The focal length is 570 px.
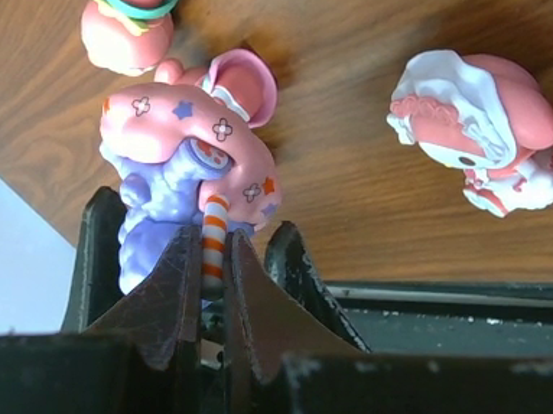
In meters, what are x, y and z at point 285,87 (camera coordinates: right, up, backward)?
(0.004, 0.057, -0.268)

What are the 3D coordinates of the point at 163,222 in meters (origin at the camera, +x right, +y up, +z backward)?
(-0.031, -0.004, -0.155)

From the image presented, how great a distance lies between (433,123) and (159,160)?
0.090 metres

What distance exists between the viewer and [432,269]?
321 millimetres

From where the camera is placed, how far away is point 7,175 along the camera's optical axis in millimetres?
637

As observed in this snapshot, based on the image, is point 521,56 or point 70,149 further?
point 70,149

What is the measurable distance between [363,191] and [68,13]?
0.645 feet

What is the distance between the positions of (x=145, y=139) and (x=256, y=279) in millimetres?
64

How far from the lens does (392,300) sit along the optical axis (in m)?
0.375

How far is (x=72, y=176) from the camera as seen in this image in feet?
1.704

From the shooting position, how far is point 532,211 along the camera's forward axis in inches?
9.79

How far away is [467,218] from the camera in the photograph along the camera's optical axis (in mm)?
274

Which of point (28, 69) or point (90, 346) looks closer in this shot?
point (90, 346)

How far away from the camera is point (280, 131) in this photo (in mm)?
297

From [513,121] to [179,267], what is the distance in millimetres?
112

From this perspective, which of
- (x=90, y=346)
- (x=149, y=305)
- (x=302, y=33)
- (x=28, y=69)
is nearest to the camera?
(x=90, y=346)

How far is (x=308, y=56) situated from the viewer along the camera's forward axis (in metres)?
0.246

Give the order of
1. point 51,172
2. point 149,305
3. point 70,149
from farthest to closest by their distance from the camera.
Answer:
point 51,172 → point 70,149 → point 149,305

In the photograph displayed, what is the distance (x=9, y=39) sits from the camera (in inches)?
14.95

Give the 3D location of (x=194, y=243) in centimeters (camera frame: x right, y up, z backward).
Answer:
(-1.9, -0.8, -12.9)

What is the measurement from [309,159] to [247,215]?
14.9 cm

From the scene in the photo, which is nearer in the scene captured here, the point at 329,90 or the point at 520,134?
the point at 520,134

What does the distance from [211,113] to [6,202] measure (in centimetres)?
62.6
